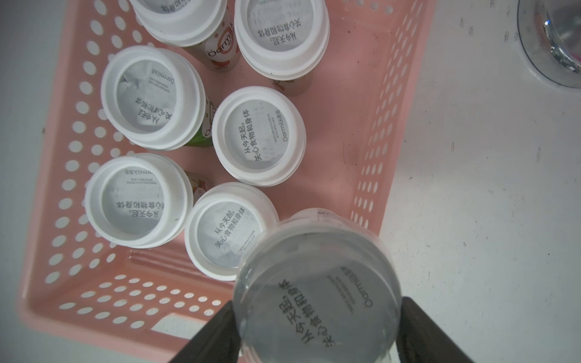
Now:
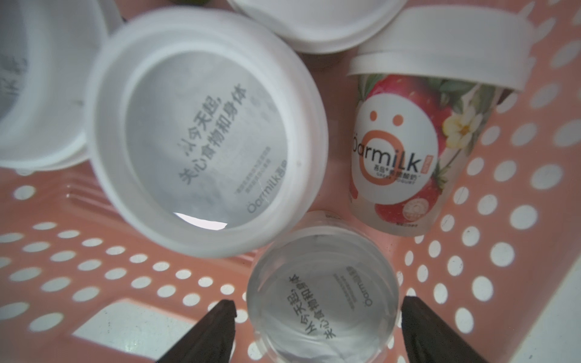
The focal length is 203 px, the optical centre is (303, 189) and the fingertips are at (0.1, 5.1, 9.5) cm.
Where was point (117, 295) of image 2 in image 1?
[168, 311]
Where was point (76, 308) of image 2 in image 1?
[149, 318]
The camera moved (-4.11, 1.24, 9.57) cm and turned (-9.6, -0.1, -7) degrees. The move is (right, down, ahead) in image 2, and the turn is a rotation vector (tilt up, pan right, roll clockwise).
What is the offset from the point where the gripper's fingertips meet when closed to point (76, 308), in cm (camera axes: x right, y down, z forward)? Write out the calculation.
Match in image 1: (149, 318)
Lens distortion: small
Without the rotation = (149, 318) rotated by (9.6, 0.1, 7) degrees = (150, 257)
Disparity in x = 150 - 76 = 74 px
Pixels from centre = 150 - 303 = -153 px
Depth = (focal length * move right - pixels from centre * move ahead) / disparity = (203 * (-4.11) - (-153) * 9.57) / 74 = (-834.33 - (-1464.21)) / 74 = 629.88 / 74 = 8.5 cm
Right of the camera: about -9.5 cm
Down from the camera: about 4.6 cm
From the fingertips = (right, down, depth) - fingertips = (-9.5, 4.6, 8.5) - (0.1, 5.1, 9.5) = (-9.6, -0.5, -1.0) cm
Would the fingertips close on that exact spot? no
